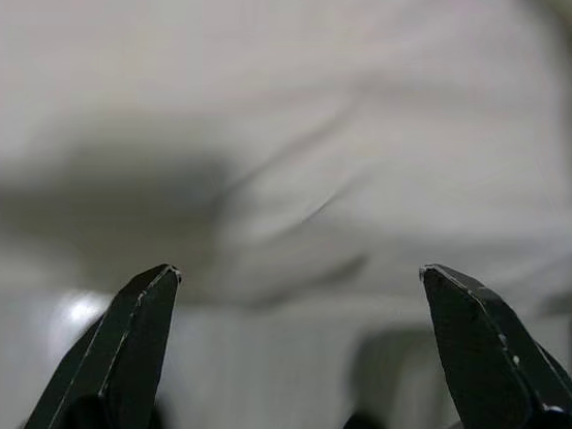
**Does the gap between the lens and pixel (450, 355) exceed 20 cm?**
No.

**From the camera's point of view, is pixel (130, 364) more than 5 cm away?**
Yes.

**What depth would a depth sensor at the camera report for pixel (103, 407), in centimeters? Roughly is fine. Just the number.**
7

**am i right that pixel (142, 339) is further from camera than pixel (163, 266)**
No.

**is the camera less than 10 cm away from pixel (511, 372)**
Yes.

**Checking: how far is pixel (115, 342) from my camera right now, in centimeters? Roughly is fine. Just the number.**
8

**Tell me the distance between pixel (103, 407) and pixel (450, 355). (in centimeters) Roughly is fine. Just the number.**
7

